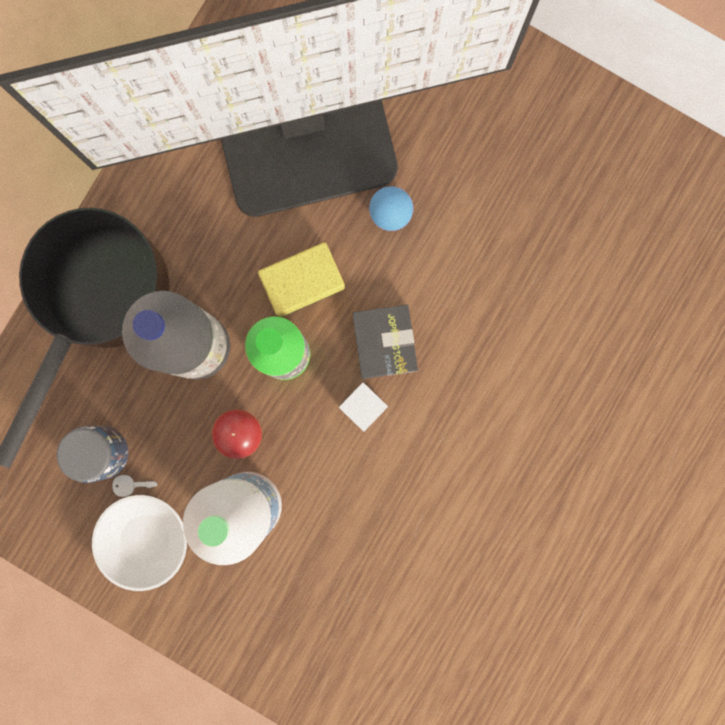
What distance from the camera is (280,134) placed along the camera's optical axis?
135.6 cm

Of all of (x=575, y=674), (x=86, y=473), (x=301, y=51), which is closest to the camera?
(x=301, y=51)

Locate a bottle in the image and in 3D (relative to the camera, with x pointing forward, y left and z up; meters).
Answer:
(175, 336), at (1.079, 0.197, 0.027)

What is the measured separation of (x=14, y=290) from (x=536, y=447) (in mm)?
1401

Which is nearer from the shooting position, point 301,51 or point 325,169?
point 301,51

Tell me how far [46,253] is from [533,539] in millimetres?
732

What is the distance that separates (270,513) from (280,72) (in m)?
0.49

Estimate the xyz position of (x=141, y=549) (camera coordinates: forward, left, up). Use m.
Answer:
(1.333, 0.288, -0.243)

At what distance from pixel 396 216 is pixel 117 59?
1.525 ft

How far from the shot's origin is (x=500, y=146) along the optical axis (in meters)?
1.36

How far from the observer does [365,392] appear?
1.30 meters

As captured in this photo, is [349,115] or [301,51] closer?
[301,51]

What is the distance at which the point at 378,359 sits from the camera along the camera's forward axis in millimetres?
1323

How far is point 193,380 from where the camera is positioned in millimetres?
1349

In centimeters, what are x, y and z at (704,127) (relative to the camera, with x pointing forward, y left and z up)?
(136.6, -45.5, 31.2)

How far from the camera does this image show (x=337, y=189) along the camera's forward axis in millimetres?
1352

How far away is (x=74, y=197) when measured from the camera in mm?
2294

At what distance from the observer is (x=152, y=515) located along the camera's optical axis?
1.33 m
